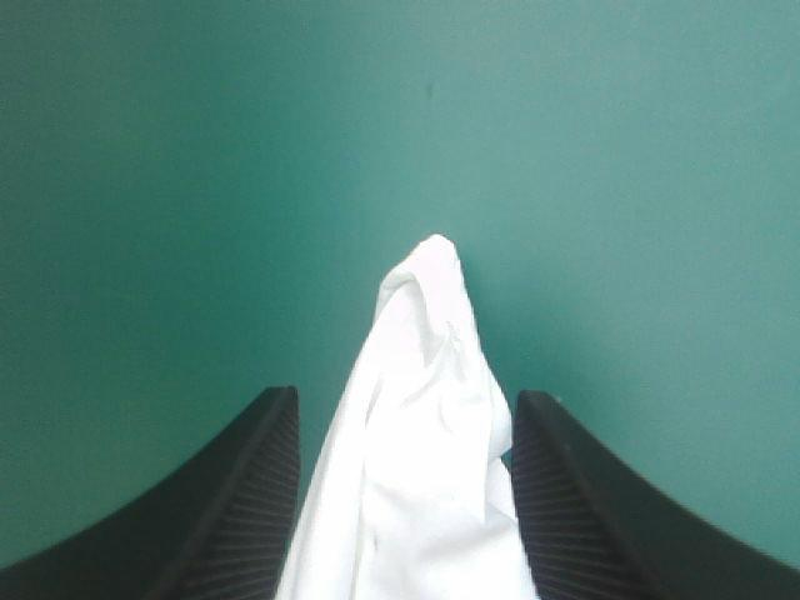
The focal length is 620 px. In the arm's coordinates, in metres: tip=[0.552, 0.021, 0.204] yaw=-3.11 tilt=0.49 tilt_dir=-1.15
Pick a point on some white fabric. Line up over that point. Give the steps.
White fabric: pixel (434, 418)
Where the gripper would land: (458, 386)
Gap right in the image ≈ -0.008 m
Gap up in the image ≈ -0.012 m
Image right, in the arm's axes = (cos(yaw), sin(yaw)) = (cos(-3.11), sin(-3.11)) = (-1.000, -0.032)
Image up, in the arm's axes = (-sin(yaw), cos(yaw)) = (0.032, -1.000)
Move = gap right * image right + gap up * image up = -0.008 * (-1.000, -0.032) + (-0.012) * (0.032, -1.000) = (0.008, 0.012) m
Target = tip + move = (0.552, 0.021) + (0.008, 0.012) = (0.560, 0.033) m
Distance to move = sqrt(0.008^2 + 0.012^2) = 0.014 m
Already lined up (within 0.02 m)? 0.014 < 0.02, so yes
